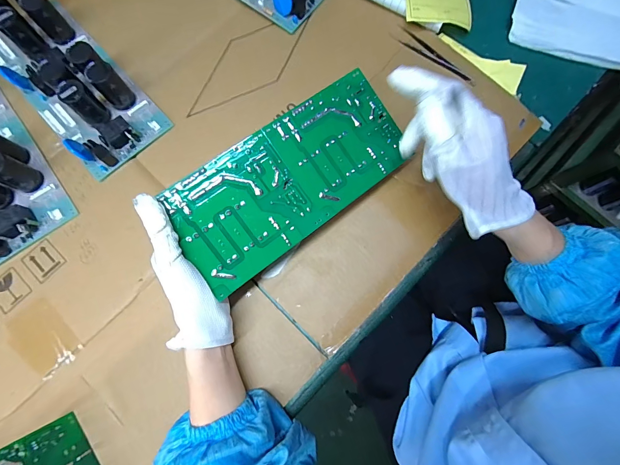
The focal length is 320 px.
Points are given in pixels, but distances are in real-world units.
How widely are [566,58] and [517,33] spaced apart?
77mm

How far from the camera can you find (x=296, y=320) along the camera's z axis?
1.173ft

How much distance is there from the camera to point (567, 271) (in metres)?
0.28

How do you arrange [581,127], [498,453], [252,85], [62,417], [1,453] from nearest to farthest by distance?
[498,453], [1,453], [62,417], [252,85], [581,127]

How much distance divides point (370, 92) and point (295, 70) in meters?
0.14

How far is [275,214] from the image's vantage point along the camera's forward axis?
1.026 ft

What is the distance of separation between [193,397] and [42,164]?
336 millimetres

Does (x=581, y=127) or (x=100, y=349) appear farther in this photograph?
(x=581, y=127)

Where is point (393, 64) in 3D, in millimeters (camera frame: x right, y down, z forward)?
(112, -225, 417)

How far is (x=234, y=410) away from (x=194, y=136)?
31.8 cm

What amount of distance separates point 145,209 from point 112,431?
247 mm

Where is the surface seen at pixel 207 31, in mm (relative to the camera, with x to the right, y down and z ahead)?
(-139, -273, 428)

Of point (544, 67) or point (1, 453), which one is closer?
point (1, 453)

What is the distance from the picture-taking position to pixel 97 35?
430 mm

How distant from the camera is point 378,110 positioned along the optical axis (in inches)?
13.39

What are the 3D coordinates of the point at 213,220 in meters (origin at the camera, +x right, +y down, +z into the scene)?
(-0.091, -0.012, 0.299)

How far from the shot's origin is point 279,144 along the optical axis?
313mm

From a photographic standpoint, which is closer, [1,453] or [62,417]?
[1,453]

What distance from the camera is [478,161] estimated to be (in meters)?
0.25

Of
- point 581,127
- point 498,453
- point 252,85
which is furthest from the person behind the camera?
point 581,127

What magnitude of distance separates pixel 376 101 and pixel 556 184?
39.6 centimetres

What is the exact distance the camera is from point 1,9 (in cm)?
37.4

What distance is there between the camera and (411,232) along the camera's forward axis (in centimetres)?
37.9
